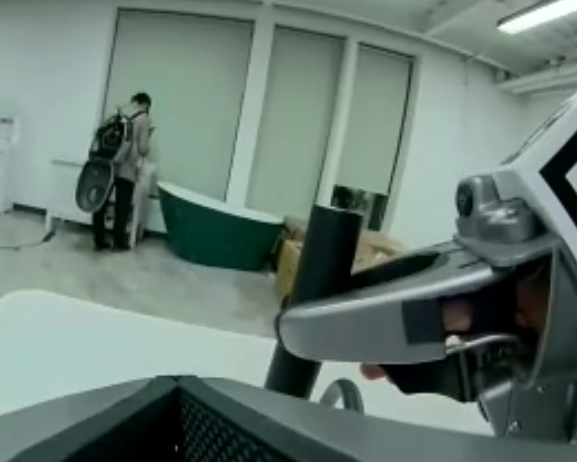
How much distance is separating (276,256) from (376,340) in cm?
340.1

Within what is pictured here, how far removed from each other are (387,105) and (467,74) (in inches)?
42.95

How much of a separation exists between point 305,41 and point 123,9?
2066mm

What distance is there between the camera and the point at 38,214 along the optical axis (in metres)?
3.18

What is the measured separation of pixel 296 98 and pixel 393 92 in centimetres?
113.3

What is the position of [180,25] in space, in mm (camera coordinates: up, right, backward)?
(2250, -1038, -3152)

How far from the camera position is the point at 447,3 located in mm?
2989

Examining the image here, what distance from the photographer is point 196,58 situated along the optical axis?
327.4 cm

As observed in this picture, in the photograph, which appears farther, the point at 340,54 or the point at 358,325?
the point at 340,54

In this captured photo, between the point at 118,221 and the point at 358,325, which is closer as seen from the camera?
the point at 358,325

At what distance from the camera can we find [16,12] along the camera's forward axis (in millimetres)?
2574

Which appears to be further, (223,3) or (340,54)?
(340,54)

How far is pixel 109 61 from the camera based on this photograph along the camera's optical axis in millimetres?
3052

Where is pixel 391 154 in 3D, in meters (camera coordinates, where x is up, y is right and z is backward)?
(0.849, 1.196, -3.938)

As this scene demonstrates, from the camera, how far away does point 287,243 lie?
2.89m

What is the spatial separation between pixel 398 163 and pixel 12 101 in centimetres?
456.8

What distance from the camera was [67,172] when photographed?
276.1 cm

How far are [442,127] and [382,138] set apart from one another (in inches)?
28.24

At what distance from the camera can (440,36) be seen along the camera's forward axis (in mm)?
3504

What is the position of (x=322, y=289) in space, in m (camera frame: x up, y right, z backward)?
(-0.031, 0.019, -0.183)

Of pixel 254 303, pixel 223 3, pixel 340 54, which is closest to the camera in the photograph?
pixel 254 303

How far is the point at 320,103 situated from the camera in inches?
144.51

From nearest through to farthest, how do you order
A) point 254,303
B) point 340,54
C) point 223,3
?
point 254,303 → point 223,3 → point 340,54
